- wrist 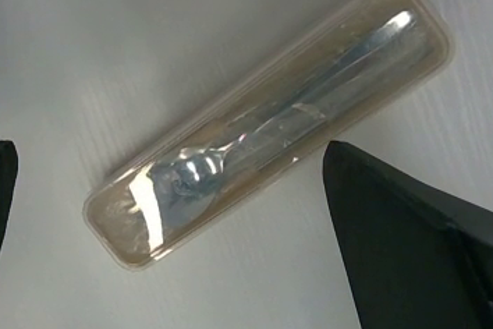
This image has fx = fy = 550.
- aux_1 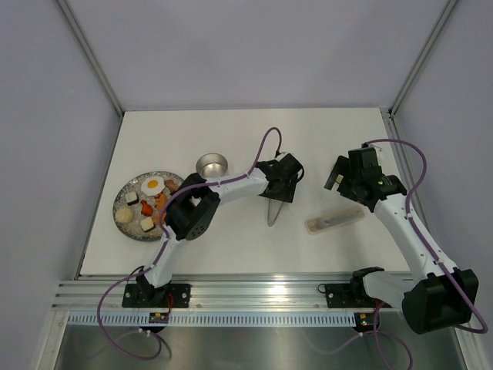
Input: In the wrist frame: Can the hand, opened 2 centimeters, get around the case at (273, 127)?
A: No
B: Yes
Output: A: No
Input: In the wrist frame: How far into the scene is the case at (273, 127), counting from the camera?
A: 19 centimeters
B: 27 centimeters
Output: B: 27 centimeters
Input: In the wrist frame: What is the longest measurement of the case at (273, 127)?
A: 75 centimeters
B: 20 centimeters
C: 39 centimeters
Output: B: 20 centimeters
